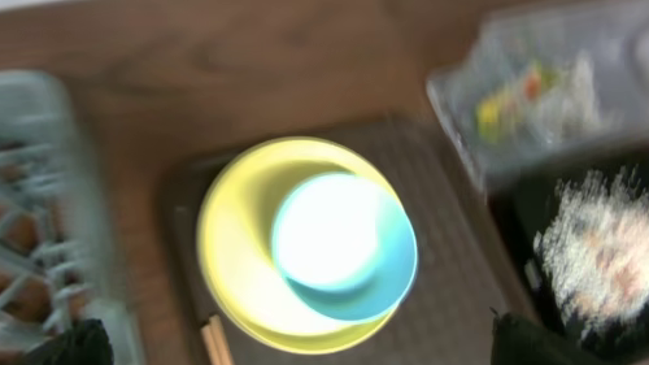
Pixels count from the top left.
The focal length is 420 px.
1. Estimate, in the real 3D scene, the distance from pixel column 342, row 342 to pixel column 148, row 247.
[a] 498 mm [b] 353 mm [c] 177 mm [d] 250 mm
c
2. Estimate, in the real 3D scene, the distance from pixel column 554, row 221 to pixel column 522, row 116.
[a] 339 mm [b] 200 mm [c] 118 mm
c
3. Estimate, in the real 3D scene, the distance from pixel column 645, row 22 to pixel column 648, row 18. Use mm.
9 mm
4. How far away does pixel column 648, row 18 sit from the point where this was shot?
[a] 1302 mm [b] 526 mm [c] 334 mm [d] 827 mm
b
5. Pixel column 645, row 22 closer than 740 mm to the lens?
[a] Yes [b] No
a
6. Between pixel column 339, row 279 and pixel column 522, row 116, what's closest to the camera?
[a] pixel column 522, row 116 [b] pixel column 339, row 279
b
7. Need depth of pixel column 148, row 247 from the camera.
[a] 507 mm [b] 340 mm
b
